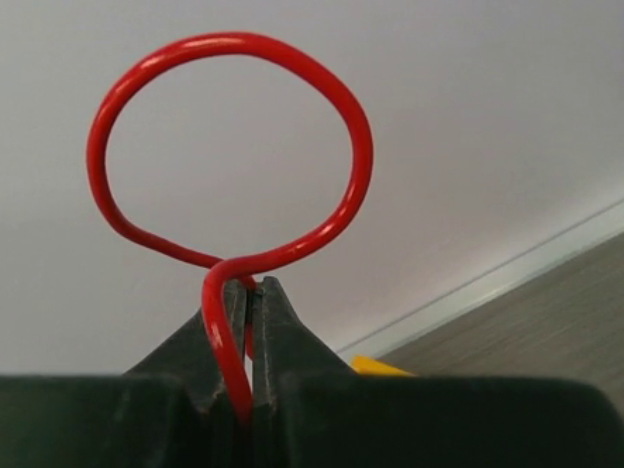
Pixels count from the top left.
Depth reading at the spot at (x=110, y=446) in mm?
32 millimeters.
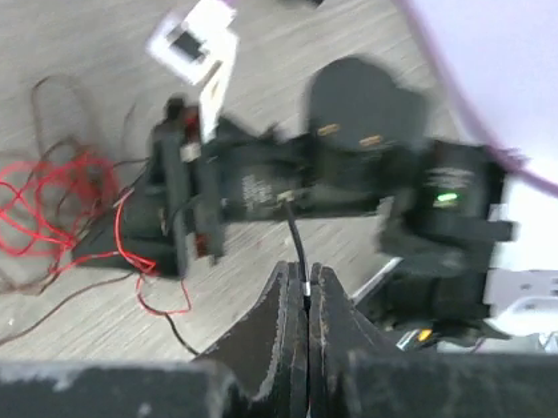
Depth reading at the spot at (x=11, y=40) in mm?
395 millimeters.
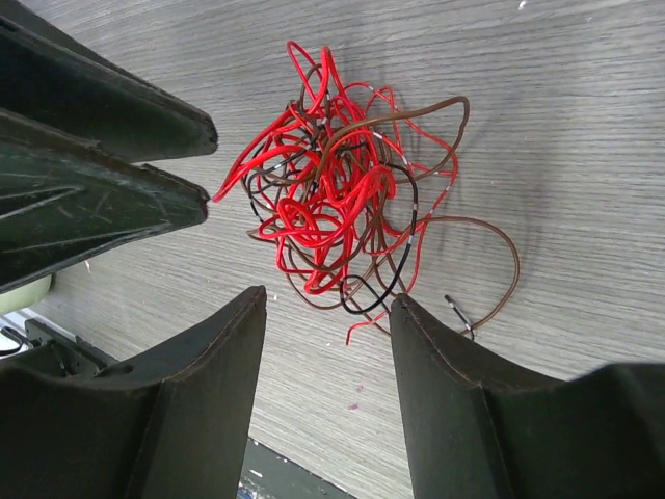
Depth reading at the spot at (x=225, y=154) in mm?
279 millimeters.
